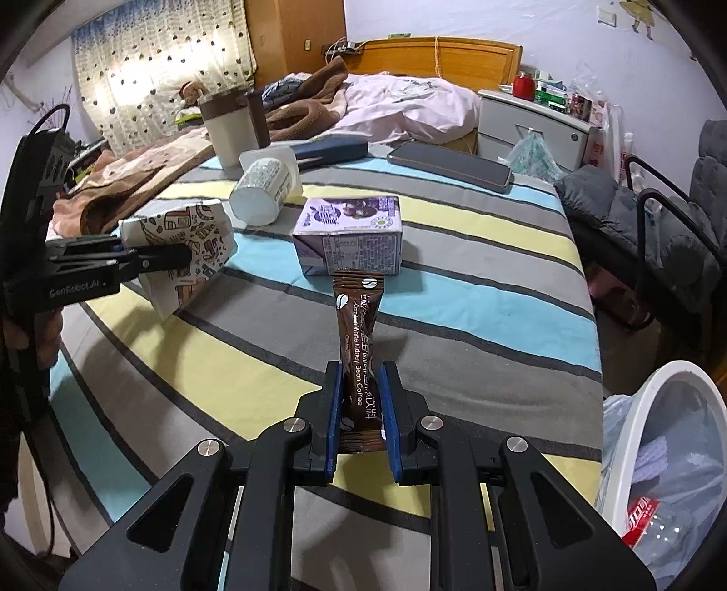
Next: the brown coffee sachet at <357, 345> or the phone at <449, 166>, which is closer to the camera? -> the brown coffee sachet
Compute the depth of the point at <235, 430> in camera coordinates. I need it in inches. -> 4.9 inches
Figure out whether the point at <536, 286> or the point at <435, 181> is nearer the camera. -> the point at <536, 286>
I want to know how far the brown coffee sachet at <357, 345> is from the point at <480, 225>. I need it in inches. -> 7.0 inches
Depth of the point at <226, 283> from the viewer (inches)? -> 7.8 inches
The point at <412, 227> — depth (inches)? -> 9.0 inches
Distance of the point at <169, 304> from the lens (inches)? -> 6.7 inches
